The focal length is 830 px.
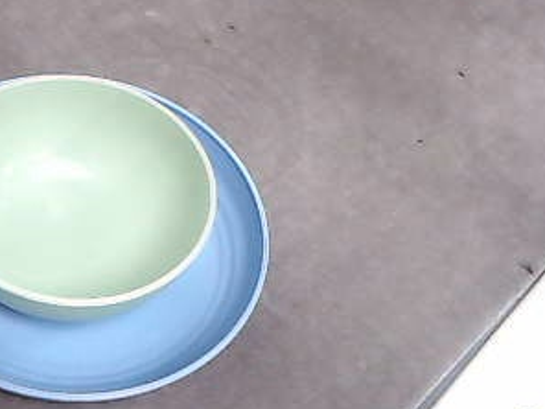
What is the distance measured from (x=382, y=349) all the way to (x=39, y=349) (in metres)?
0.181

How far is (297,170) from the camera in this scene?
0.513 metres

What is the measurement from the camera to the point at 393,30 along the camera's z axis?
617 mm

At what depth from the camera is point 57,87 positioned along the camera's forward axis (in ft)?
1.461

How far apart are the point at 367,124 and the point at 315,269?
0.124 m

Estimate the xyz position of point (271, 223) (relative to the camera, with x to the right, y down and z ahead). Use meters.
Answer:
(-0.001, 0.011, 0.484)

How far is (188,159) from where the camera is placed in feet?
1.468

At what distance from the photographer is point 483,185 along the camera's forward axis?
0.546m

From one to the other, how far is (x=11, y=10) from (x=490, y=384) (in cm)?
36.8

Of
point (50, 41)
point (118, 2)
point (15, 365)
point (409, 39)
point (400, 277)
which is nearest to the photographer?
point (15, 365)

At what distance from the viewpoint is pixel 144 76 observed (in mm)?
527

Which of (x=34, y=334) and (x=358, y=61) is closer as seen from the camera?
(x=34, y=334)

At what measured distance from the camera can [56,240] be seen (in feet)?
1.432

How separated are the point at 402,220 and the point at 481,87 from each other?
0.479 ft

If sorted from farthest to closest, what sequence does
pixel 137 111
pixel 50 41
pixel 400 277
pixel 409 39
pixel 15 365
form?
pixel 409 39 > pixel 50 41 > pixel 400 277 > pixel 137 111 > pixel 15 365

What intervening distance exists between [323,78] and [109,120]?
0.557 feet

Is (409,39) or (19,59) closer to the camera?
(19,59)

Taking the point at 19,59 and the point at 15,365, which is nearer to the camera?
the point at 15,365

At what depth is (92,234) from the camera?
1.450ft

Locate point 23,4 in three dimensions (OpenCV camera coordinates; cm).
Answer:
(-16.2, -13.0, 53.8)

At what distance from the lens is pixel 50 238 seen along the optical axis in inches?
17.21

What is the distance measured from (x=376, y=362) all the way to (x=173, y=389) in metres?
0.111

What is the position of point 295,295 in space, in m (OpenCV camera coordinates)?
(0.013, 0.050, 0.459)
